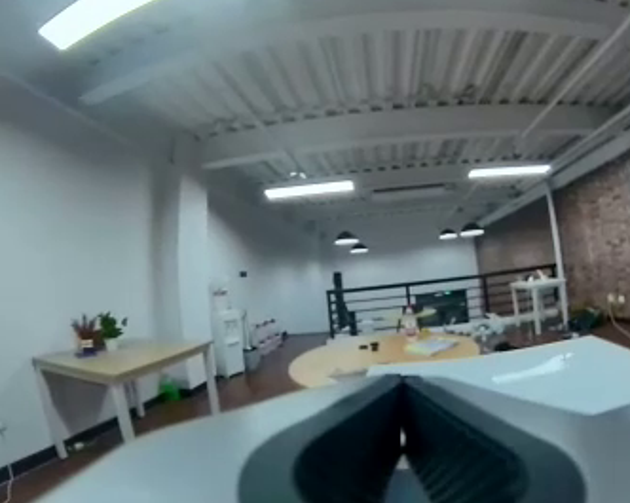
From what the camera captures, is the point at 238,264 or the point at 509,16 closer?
the point at 509,16

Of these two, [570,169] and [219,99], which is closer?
[219,99]

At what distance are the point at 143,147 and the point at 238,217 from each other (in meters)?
1.948

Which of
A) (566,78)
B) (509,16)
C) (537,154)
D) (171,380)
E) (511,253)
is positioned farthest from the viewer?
(511,253)

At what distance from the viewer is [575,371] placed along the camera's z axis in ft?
0.908

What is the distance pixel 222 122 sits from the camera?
3.070 metres

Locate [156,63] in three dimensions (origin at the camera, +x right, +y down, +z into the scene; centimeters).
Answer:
(-114.7, -123.4, 172.5)

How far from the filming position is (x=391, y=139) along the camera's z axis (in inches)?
111.72

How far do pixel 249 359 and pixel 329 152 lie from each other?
3.116 metres

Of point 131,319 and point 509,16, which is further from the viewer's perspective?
point 131,319

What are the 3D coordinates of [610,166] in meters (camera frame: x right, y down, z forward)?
(3.792, -1.137, 2.399)

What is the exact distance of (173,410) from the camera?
260.9cm

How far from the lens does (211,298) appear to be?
3737 millimetres

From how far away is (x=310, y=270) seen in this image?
5.721m

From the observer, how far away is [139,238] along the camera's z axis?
2855 millimetres

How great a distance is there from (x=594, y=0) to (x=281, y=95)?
9.107 ft

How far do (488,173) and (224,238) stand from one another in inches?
148.58

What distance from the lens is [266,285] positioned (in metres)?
5.264

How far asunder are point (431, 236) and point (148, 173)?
436.7 centimetres

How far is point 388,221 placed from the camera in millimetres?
5123

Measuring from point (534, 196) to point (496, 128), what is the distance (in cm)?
254.4

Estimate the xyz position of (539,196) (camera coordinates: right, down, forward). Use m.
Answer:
(3.954, -0.989, 4.032)

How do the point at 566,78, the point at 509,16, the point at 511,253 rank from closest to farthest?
1. the point at 509,16
2. the point at 566,78
3. the point at 511,253
